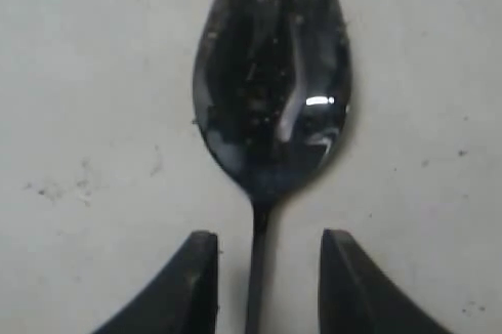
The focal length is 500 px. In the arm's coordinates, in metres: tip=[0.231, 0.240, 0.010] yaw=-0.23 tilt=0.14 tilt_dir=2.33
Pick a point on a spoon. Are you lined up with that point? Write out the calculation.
Spoon: at (272, 67)
Going straight down, the gripper lands at: (278, 225)
Error right in the image ≈ -0.002 m
Error up in the image ≈ 0.046 m
Image right, in the arm's axes = (cos(yaw), sin(yaw)) = (cos(-0.23), sin(-0.23)) = (0.974, -0.228)
Image up, in the arm's axes = (-sin(yaw), cos(yaw)) = (0.228, 0.974)
Move = error right * image right + error up * image up = -0.002 * (0.974, -0.228) + 0.046 * (0.228, 0.974) = (0.009, 0.045) m
Goal = tip + move = (0.231, 0.240) + (0.009, 0.045) = (0.240, 0.285) m
Distance to move = sqrt(0.009^2 + 0.045^2) = 0.046 m
Lined up (within 0.02 m)? 0.046 >= 0.02, so no
